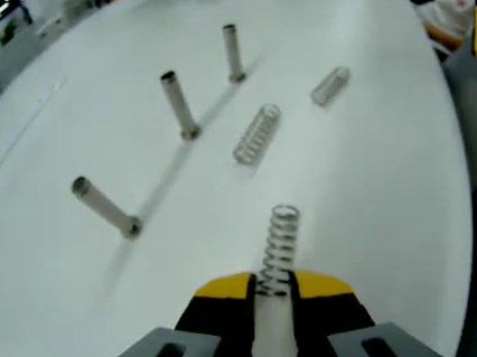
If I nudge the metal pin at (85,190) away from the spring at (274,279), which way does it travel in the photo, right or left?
left
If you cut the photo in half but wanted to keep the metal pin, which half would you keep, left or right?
left
